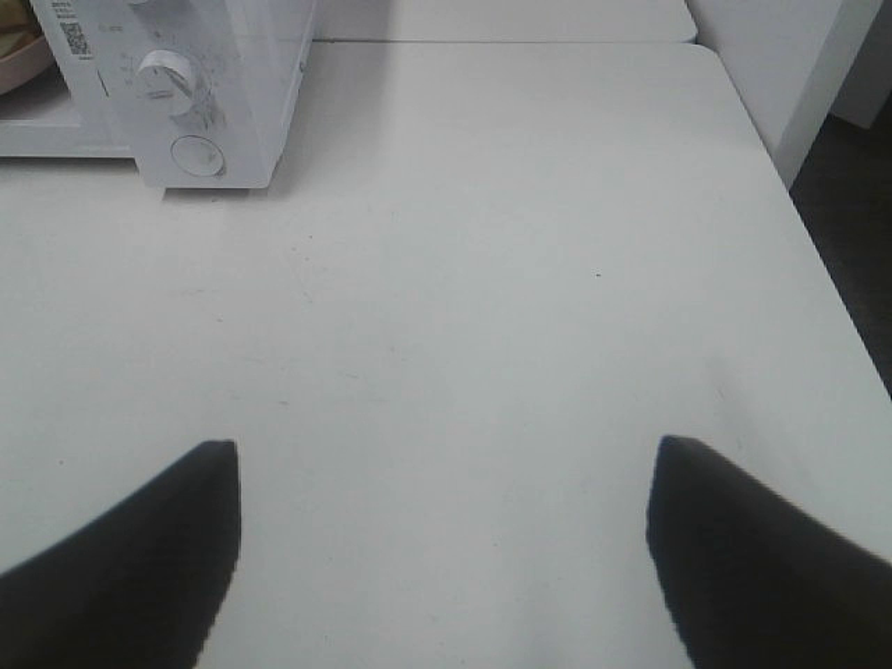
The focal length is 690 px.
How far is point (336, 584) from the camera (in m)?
0.350
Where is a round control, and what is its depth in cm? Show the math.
Position in the image: (197, 154)
Edges: (172, 156), (223, 156)
Apparent span = 223 - 172 = 51 px
True span ≈ 3.6 cm
Distance from the camera = focal length × true span / apparent span = 690 × 3.6 / 51 = 48.7 cm
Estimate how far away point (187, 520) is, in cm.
9.5
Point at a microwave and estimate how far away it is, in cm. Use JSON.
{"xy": [181, 87], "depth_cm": 43.7}
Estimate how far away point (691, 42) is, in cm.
69.7
